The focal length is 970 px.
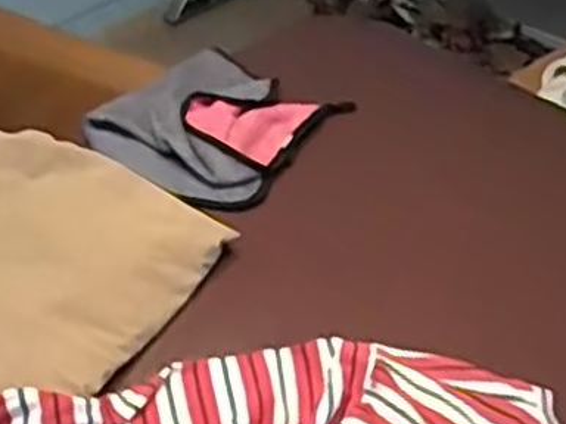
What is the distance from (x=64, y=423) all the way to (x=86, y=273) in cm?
14.2

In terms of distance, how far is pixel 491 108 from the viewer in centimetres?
121.8

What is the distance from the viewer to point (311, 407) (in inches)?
26.74

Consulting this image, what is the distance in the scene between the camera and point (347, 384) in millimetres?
695

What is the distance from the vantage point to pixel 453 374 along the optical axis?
0.717 metres

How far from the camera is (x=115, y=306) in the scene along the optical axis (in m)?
0.715

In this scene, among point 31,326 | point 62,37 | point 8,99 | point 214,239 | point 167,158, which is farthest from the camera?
point 62,37

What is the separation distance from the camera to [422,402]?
0.694 m

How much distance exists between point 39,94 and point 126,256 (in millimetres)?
663

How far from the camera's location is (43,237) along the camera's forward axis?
0.758m

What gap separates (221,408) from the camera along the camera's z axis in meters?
0.676

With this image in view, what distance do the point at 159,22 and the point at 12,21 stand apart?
1331 millimetres

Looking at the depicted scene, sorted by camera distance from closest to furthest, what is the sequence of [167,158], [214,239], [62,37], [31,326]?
1. [31,326]
2. [214,239]
3. [167,158]
4. [62,37]

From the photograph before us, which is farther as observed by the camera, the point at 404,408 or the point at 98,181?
the point at 98,181

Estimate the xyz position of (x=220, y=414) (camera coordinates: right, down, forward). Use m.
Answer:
(-0.044, 0.142, 0.671)

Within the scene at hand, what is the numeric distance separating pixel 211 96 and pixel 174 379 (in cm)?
36.4

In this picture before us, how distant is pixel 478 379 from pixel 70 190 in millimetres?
355

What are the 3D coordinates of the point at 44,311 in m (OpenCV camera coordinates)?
(-0.174, 0.073, 0.696)

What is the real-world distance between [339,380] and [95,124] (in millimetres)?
375

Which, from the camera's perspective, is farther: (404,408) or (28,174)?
(28,174)

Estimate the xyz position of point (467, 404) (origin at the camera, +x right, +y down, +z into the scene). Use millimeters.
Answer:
(132, 138, 698)

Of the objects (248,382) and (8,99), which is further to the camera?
(8,99)

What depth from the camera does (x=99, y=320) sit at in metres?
0.702
